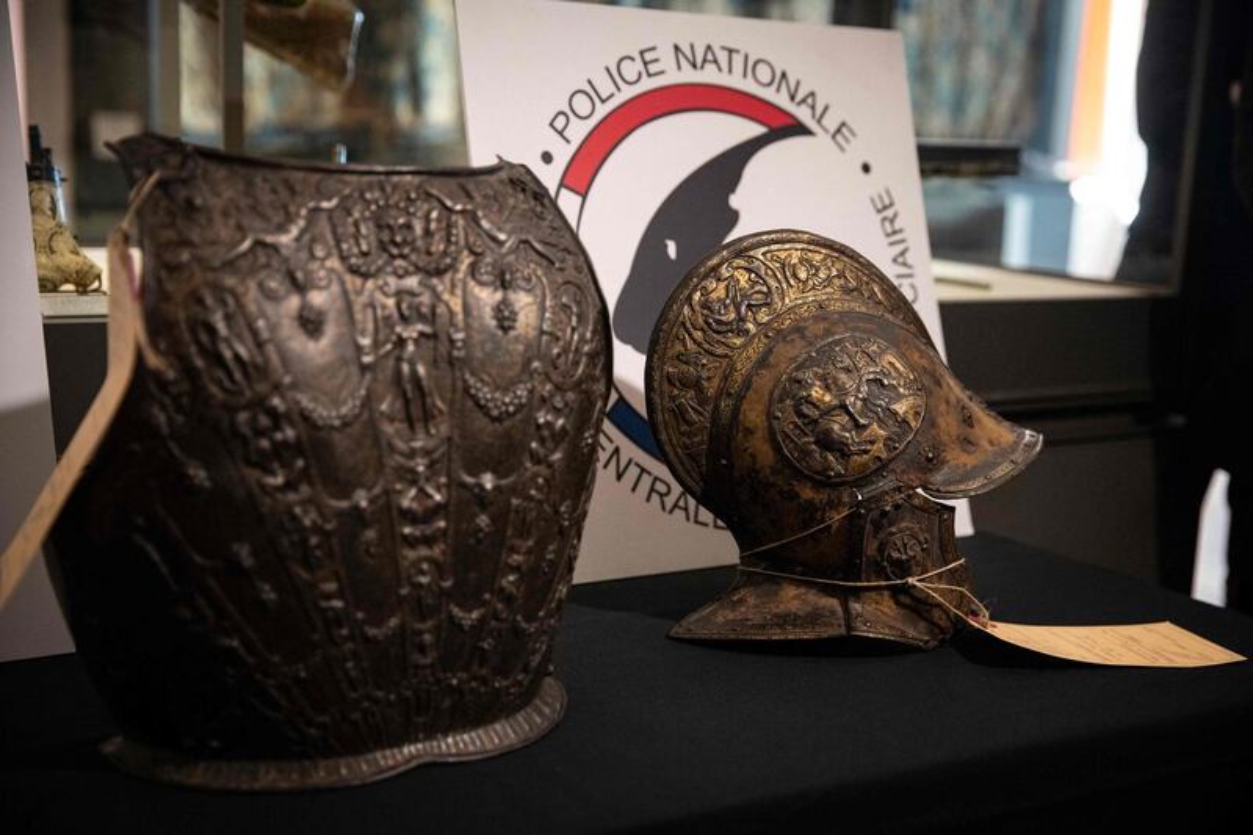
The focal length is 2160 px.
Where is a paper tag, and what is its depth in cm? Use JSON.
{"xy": [1117, 644], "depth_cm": 150.6}
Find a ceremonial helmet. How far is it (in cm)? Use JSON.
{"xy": [821, 444], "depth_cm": 144.6}
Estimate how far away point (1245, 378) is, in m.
2.012
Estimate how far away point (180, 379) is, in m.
1.205
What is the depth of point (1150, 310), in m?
2.166
